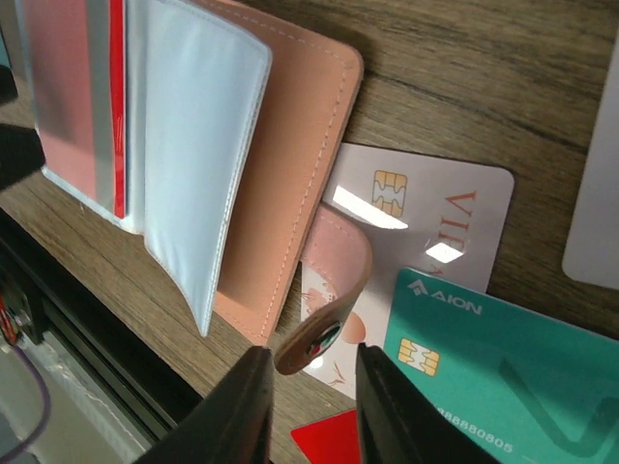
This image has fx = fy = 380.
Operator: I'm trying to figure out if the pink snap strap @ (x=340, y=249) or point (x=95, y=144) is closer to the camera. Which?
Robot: The pink snap strap @ (x=340, y=249), I think.
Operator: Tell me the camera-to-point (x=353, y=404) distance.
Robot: Depth: 131 mm.
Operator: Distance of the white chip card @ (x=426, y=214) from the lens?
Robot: Its depth is about 92 mm.
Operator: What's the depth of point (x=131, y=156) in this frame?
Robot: The camera is 140 mm from point (x=131, y=156).
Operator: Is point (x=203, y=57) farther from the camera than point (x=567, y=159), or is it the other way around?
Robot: Probably point (x=203, y=57).
